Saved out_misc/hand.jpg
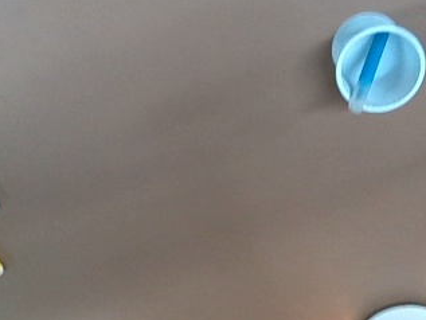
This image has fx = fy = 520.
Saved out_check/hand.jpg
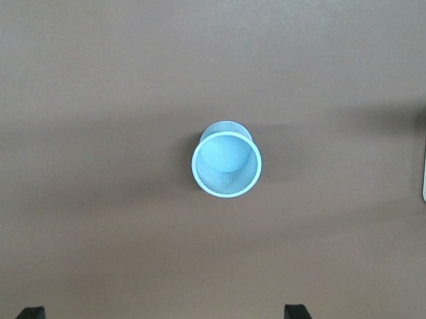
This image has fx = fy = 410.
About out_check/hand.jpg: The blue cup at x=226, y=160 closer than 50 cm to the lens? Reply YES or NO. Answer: NO.
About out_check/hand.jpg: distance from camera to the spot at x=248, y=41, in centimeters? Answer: 58.1 cm.
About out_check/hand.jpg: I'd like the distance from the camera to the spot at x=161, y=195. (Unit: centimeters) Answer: 64.1 cm.
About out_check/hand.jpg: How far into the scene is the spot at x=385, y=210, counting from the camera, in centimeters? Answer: 64.8 cm.
